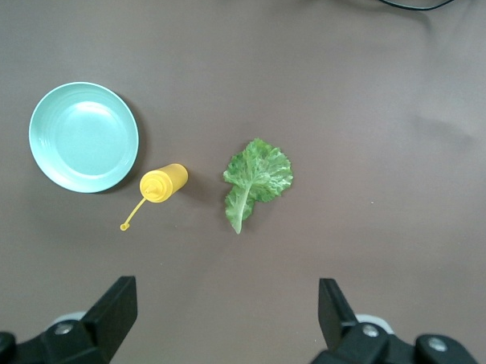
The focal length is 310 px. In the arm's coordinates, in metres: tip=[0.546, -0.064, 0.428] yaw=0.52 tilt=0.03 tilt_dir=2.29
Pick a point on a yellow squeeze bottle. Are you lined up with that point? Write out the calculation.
Yellow squeeze bottle: pixel (161, 182)
Spot straight below the gripper: (244, 186)
Gap right in the image ≈ -0.116 m
Gap up in the image ≈ 0.023 m
Image right, in the arm's axes = (cos(yaw), sin(yaw)) = (cos(0.52), sin(0.52)) = (0.868, 0.497)
Image up, in the arm's axes = (-sin(yaw), cos(yaw)) = (-0.497, 0.868)
Move = gap right × image right + gap up × image up = -0.116 × (0.868, 0.497) + 0.023 × (-0.497, 0.868) = (-0.112, -0.038) m
Target = tip + move = (0.546, -0.064) + (-0.112, -0.038) = (0.434, -0.102) m
Distance to move = √((-0.112)² + (-0.038)²) = 0.118 m
Lined up (within 0.02 m)? 0.118 ≥ 0.02, so no
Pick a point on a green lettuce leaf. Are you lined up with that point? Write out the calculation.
Green lettuce leaf: pixel (256, 175)
Spot straight below the gripper: (244, 186)
Gap right in the image ≈ 0.022 m
Gap up in the image ≈ 0.018 m
Image right, in the arm's axes = (cos(yaw), sin(yaw)) = (cos(0.52), sin(0.52)) = (0.868, 0.497)
Image up, in the arm's axes = (-sin(yaw), cos(yaw)) = (-0.497, 0.868)
Move = gap right × image right + gap up × image up = 0.022 × (0.868, 0.497) + 0.018 × (-0.497, 0.868) = (0.010, 0.027) m
Target = tip + move = (0.546, -0.064) + (0.010, 0.027) = (0.556, -0.037) m
Distance to move = √(0.010² + 0.027²) = 0.029 m
Lined up (within 0.02 m)? 0.029 ≥ 0.02, so no
